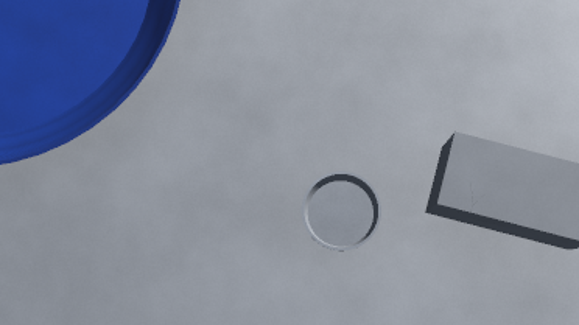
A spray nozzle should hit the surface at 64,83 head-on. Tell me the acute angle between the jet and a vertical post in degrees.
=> 0 degrees
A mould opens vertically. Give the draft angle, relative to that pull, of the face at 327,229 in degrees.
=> 89 degrees
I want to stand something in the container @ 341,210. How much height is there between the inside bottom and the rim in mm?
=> 11 mm
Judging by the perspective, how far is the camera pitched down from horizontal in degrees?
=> 80 degrees
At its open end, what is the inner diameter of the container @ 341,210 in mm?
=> 32 mm
